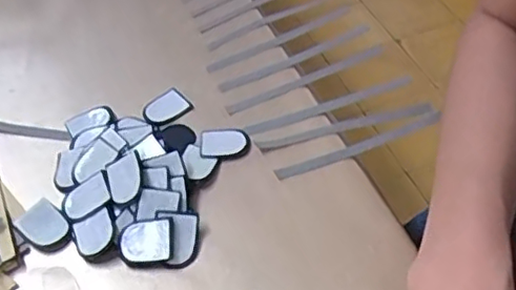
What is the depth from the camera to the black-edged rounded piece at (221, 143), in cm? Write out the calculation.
Opposite edges: (200, 144), (250, 141)
Physical span across the line of sight ≈ 3.5 cm
Span in the image = √((250 − 200)² + (144 − 141)²) = 50 px
Focal length ≈ 620 px
Distance from the camera = focal length × physical span / span in the image = 620 × 3.5 / 50 = 43.4 cm
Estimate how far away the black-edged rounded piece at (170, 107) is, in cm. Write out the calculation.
Opposite edges: (146, 121), (185, 96)
Physical span across the line of sight ≈ 3.4 cm
Span in the image = √((185 − 146)² + (121 − 96)²) = 46 px
Distance from the camera = focal length × physical span / span in the image = 620 × 3.4 / 46 = 45.8 cm
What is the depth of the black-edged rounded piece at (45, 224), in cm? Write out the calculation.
Opposite edges: (26, 210), (59, 248)
Physical span across the line of sight ≈ 3.2 cm
Span in the image = √((59 − 26)² + (248 − 210)²) = 50 px
Distance from the camera = focal length × physical span / span in the image = 620 × 3.2 / 50 = 39.7 cm
